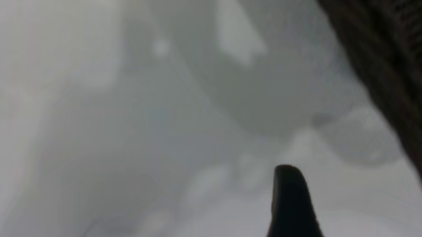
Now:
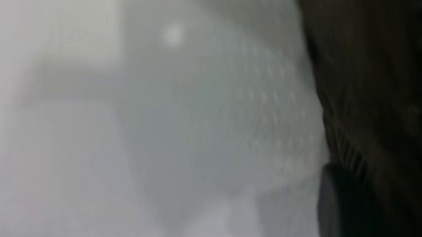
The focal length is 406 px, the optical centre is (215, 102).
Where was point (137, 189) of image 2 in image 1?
[198, 91]
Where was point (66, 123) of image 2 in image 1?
[137, 42]
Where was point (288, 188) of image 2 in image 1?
[321, 78]
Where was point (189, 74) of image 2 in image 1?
out of view
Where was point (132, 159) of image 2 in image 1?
[191, 67]
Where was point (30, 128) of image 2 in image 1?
[111, 49]
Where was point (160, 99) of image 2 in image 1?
[206, 14]
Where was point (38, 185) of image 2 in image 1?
[123, 95]
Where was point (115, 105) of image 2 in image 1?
[172, 23]
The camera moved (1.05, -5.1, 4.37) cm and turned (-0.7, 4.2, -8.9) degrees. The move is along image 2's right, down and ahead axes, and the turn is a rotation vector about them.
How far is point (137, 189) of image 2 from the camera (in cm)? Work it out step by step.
In image 1: (198, 91)
Lens distortion: small
With the camera's turn undone = (198, 91) rotated by (0.7, -4.2, 8.9) degrees = (170, 81)
Disparity in y = 81 - 189 = -108 px
Pixels from centre = 81 - 102 = -21 px
Depth = (focal length * move down - pixels from centre * move ahead) / disparity = (406 * (-5.1) - (-21) * 4.37) / (-108) = (-2070.6 - (-91.77)) / (-108) = -1978.83 / (-108) = 18.3 cm
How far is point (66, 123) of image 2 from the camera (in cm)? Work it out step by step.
In image 1: (137, 42)
Lens distortion: small
With the camera's turn undone = (137, 42) rotated by (0.7, -4.2, 8.9) degrees = (116, 22)
Disparity in y = 22 - 123 = -101 px
Pixels from centre = 22 - 102 = -80 px
Depth = (focal length * move down - pixels from centre * move ahead) / disparity = (406 * (-5.1) - (-80) * 4.37) / (-101) = (-2070.6 - (-349.6)) / (-101) = -1721 / (-101) = 17.0 cm
